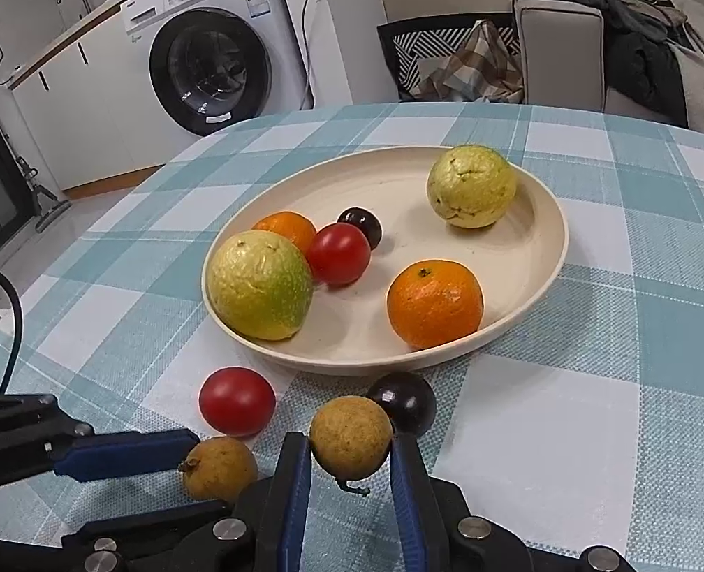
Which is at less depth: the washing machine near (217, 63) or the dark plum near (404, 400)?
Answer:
dark plum
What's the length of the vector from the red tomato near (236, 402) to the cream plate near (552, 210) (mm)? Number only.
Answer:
185
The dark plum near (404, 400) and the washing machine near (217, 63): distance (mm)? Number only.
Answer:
1711
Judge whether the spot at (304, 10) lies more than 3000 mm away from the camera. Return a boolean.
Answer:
false
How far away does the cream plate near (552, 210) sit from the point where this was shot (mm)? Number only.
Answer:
212
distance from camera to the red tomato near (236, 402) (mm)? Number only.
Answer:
160
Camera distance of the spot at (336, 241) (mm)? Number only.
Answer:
213
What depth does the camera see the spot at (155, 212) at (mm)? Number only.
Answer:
385
